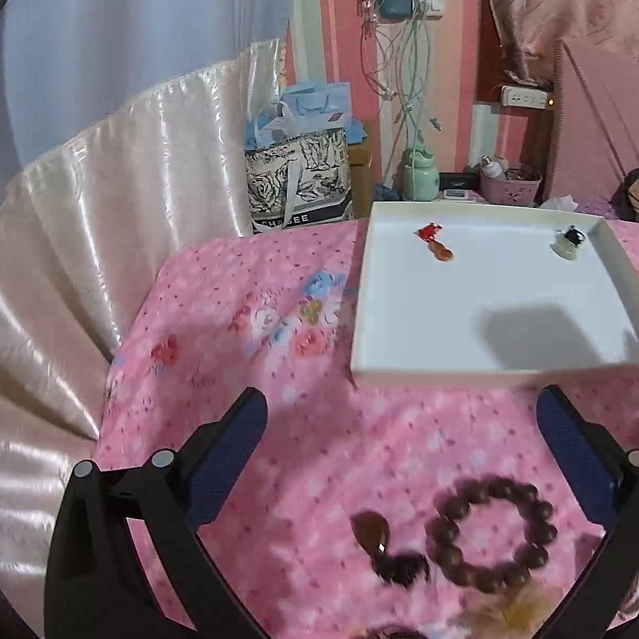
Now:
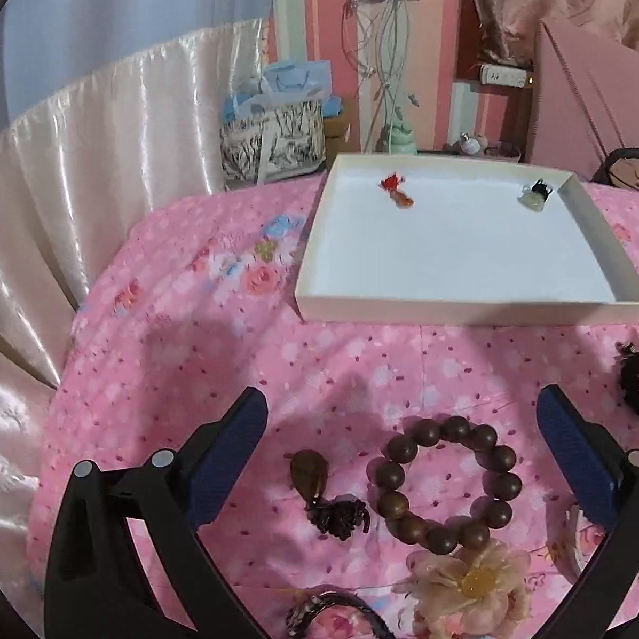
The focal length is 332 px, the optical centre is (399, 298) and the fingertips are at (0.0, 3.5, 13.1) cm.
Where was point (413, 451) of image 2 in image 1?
[466, 509]
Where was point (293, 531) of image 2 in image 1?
[360, 582]
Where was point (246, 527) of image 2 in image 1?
[315, 580]
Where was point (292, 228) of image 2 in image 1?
[334, 285]
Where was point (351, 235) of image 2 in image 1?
[394, 294]
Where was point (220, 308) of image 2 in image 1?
[272, 376]
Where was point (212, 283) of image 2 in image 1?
[257, 345]
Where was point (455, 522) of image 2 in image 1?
[500, 566]
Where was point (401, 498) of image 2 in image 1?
[456, 551]
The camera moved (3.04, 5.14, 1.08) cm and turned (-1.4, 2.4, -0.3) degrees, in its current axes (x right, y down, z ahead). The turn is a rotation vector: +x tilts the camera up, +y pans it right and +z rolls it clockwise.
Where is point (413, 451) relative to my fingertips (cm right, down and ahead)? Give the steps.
In image 1: (466, 509)
Lens distortion: too large to triangulate
Estimated depth ≈ 19.4 cm
Right of the camera ≈ 0.9 cm
Down from the camera ≈ 9.8 cm
From the fingertips = (right, down, depth) - fingertips = (0.9, 9.8, 19.4) - (0.0, 3.5, 13.1) = (0.9, 6.3, 6.3) cm
Would the fingertips close on that exact spot? no
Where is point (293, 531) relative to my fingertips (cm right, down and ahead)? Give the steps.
In image 1: (360, 582)
Lens distortion: too large to triangulate
Estimated depth ≈ 16.2 cm
Right of the camera ≈ -6.7 cm
Down from the camera ≈ 14.7 cm
From the fingertips = (right, down, depth) - fingertips = (-6.7, 14.7, 16.2) - (0.0, 3.5, 13.1) = (-6.7, 11.2, 3.1) cm
Would the fingertips close on that exact spot? no
